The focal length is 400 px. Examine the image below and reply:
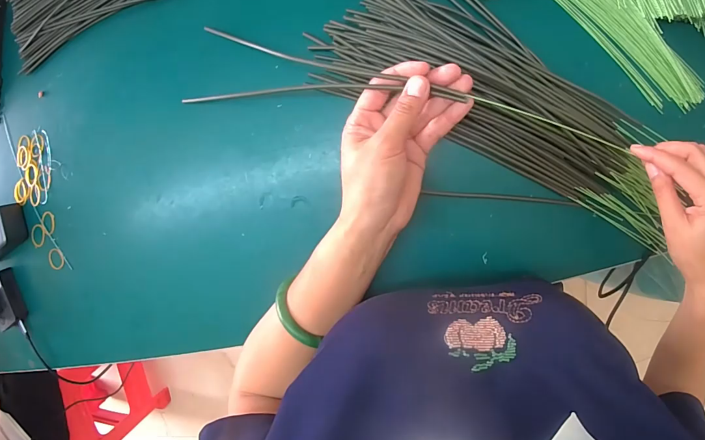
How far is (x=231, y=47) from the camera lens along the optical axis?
37.4cm

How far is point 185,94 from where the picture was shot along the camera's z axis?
379mm

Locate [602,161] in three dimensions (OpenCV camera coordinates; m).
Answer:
(0.243, -0.062, 0.336)

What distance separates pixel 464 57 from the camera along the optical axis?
0.34 meters

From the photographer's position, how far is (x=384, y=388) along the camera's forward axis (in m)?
0.23

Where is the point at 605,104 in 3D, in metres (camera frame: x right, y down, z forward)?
(0.247, -0.122, 0.333)

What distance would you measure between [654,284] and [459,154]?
1.767 feet

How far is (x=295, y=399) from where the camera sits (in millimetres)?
249

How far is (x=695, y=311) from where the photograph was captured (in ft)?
0.83

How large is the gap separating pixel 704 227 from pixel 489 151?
0.21 m

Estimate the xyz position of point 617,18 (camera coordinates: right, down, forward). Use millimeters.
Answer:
(278, -234, 330)

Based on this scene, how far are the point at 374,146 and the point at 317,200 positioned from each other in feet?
0.36

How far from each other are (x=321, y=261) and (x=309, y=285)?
0.081 ft

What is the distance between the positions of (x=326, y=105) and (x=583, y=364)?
0.32 m

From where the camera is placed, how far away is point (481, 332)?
0.858 ft

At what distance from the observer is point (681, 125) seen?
0.34 metres

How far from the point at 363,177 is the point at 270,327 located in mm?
165

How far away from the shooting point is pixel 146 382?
3.518ft
